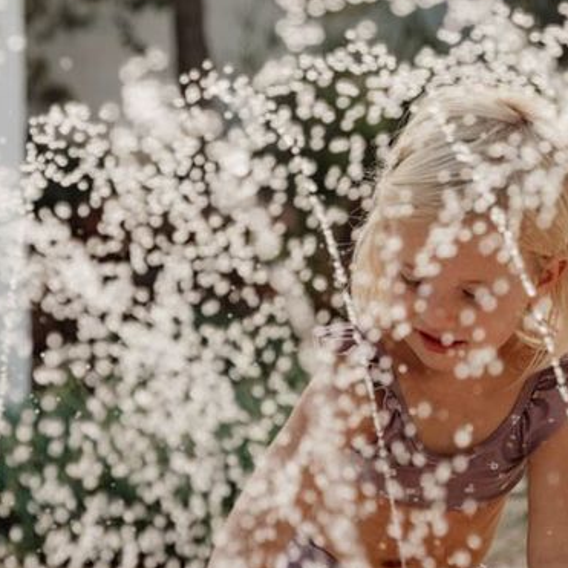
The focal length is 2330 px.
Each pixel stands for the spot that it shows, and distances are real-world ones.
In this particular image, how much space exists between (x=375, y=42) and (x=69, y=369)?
218 inches

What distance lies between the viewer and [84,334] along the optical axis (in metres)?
10.7

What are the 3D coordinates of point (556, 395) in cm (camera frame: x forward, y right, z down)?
(334, 39, 16)

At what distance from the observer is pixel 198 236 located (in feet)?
36.7

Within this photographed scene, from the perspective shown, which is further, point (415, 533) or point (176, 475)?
point (176, 475)

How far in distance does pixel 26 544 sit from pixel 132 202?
2.21 m

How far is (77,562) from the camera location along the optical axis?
798 cm

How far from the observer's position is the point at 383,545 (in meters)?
3.38

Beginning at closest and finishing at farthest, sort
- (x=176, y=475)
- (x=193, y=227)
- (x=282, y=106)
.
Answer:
(x=176, y=475) → (x=193, y=227) → (x=282, y=106)

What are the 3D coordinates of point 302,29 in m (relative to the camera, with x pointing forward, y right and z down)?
(16.25, 0.13, -1.76)

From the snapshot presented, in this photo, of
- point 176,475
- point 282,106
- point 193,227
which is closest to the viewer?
point 176,475

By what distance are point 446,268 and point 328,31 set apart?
1323 centimetres

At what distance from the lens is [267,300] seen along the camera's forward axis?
1179 cm

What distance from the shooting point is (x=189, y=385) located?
31.8 ft

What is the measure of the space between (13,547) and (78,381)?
4.63 feet

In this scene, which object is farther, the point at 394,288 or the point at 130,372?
the point at 130,372

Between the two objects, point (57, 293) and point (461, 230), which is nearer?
point (461, 230)

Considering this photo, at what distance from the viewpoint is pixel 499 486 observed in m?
3.35

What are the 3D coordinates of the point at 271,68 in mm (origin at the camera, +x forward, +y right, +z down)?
(13971, -72, -1287)

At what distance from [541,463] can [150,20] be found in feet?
46.5

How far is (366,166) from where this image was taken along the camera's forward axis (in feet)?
45.0

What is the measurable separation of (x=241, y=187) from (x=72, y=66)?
218 inches

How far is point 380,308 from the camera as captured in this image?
3.31m
